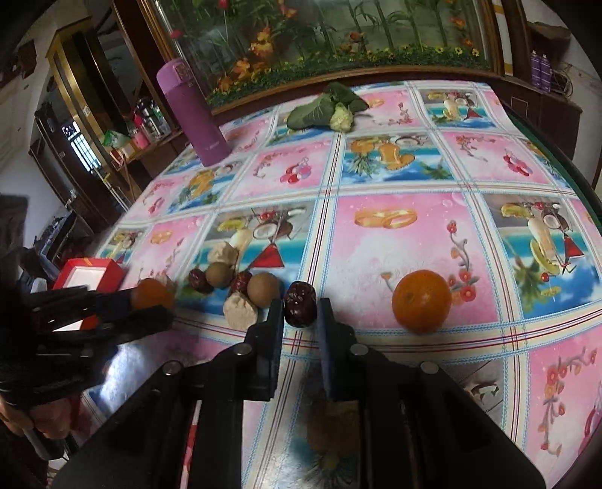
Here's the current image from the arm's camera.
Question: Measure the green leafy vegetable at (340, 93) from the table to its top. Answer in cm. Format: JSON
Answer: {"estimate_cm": 7}

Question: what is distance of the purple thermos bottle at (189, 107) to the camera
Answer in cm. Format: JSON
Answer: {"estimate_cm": 32}

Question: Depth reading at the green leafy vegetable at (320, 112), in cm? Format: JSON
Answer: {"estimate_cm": 32}

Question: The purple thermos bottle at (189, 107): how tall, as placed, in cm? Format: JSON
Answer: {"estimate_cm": 21}

